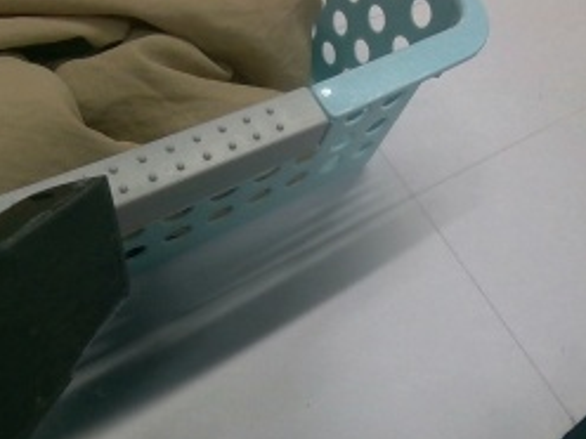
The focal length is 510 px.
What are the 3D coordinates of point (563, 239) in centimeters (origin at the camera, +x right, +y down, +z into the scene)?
(11.9, 0.9, 21.6)

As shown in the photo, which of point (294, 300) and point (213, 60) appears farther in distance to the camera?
point (294, 300)

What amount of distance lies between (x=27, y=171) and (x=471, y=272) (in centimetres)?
15.8

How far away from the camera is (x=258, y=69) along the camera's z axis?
0.165m

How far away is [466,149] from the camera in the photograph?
0.752ft

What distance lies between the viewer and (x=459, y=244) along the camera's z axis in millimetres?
206

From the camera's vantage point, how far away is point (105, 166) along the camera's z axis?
104 mm

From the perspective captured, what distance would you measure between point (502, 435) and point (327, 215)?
0.103 metres

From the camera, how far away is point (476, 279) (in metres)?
0.200

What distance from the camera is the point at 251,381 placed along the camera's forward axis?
0.556 feet

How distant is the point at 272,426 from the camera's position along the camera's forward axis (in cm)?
16.4

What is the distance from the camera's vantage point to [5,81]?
0.399 ft

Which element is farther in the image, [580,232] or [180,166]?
[580,232]

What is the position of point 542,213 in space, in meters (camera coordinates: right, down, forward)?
(0.111, -0.003, 0.220)

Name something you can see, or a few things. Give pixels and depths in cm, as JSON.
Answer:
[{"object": "cloth", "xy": [8, 90], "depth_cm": 11.9}]

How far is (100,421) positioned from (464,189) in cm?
16.4

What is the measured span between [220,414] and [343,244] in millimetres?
76
